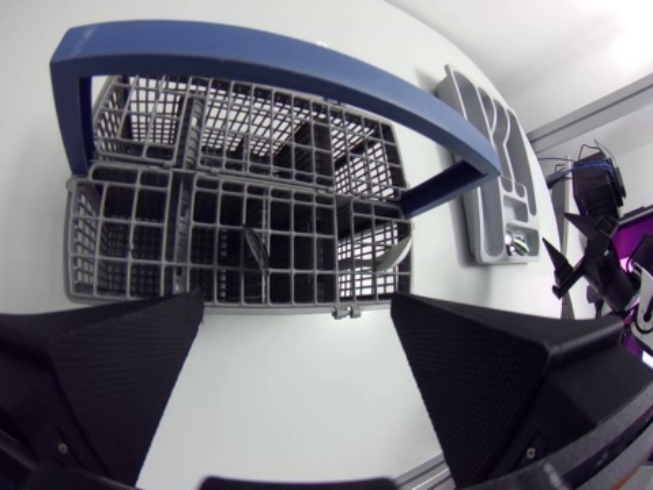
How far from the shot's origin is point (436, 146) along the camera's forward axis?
47.3cm

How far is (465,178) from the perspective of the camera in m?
0.167

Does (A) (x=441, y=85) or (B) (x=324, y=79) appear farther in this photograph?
(A) (x=441, y=85)

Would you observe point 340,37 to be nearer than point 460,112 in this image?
Yes

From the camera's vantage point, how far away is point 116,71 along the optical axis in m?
0.062

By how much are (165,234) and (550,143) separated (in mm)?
1041

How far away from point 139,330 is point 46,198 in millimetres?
248

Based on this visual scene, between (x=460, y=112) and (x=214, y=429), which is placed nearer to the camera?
(x=214, y=429)

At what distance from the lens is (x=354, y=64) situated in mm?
87

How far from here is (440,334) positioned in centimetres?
8.0

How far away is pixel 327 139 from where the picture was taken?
0.205 m

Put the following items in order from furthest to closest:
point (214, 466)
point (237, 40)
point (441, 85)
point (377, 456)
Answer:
point (441, 85)
point (377, 456)
point (214, 466)
point (237, 40)

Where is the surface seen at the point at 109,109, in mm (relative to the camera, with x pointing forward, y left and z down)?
(128, 120, -74)

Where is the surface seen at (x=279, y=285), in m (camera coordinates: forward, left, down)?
(0.189, 0.029, 0.025)

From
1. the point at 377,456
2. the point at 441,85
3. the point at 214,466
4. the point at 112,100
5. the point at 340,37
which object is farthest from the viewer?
the point at 441,85

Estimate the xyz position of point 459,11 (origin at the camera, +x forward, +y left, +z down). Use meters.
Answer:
(0.562, -0.356, -0.575)

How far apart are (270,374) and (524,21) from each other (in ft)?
3.222

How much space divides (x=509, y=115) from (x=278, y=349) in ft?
2.356

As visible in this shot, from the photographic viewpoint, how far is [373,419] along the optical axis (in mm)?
321

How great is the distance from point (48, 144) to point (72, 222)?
181mm

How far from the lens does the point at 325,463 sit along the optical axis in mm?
281

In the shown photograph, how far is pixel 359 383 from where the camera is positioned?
320 mm

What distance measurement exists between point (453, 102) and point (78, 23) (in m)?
0.590
